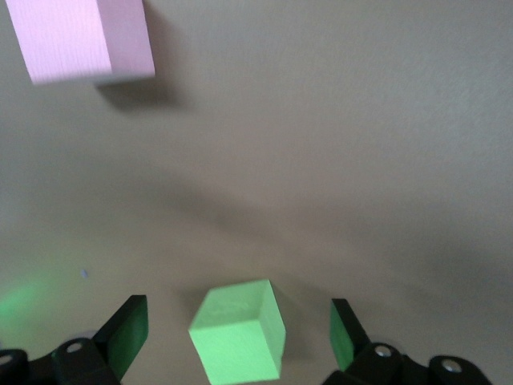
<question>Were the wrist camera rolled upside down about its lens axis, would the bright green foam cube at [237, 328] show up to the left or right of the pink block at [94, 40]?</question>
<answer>Left.</answer>
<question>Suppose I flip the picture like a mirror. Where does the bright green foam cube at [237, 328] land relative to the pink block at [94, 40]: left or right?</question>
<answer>Left.</answer>
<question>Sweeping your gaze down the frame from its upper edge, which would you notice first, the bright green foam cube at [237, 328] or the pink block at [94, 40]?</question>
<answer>The pink block.</answer>
